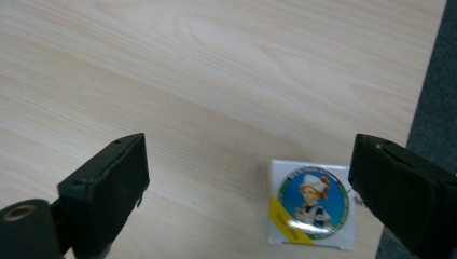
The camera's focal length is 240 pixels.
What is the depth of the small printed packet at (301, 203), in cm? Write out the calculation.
Actual span: about 4.6 cm
Edges: (268, 201), (354, 208)
Apparent span = sqrt((354 - 268)^2 + (208 - 201)^2) = 86 px
Depth = focal length * actual span / apparent span = 240 * 4.6 / 86 = 12.8 cm
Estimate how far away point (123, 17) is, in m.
0.214
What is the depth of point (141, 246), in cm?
18.1
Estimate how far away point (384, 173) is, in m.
0.076
